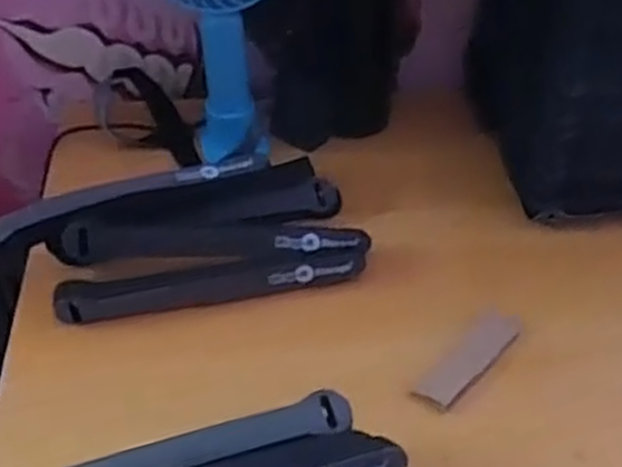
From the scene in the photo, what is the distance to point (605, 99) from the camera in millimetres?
584

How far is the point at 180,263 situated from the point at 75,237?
0.08m

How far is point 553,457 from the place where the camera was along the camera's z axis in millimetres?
471

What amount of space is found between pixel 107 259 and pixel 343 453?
25.6 centimetres

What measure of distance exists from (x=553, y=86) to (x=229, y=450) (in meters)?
0.35

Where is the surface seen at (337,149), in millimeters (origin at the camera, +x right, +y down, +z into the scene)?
(25, -74, 708)

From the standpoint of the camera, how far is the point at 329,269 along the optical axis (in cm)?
56.7

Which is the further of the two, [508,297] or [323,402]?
[508,297]

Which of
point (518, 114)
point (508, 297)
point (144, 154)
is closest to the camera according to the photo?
point (508, 297)

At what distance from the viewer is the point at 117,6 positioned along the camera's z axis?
73.1 cm

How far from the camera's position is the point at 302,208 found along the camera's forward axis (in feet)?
2.06

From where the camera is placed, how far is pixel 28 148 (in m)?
0.80

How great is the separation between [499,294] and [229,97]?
28.7cm

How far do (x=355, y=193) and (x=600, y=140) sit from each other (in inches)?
7.82

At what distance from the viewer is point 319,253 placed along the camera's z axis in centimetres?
57.3

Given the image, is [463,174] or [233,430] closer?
[233,430]

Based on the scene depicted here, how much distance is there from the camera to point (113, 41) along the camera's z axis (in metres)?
0.75

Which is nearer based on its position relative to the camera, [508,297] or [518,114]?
[508,297]

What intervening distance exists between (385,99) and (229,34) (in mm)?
158

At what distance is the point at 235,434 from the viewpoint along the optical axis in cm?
42.5

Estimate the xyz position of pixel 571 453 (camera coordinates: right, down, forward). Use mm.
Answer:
(156, 132, 467)

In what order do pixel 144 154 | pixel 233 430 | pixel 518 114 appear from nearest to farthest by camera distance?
pixel 233 430, pixel 518 114, pixel 144 154

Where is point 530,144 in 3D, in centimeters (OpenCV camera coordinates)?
(17.3, -7.0, 61.8)
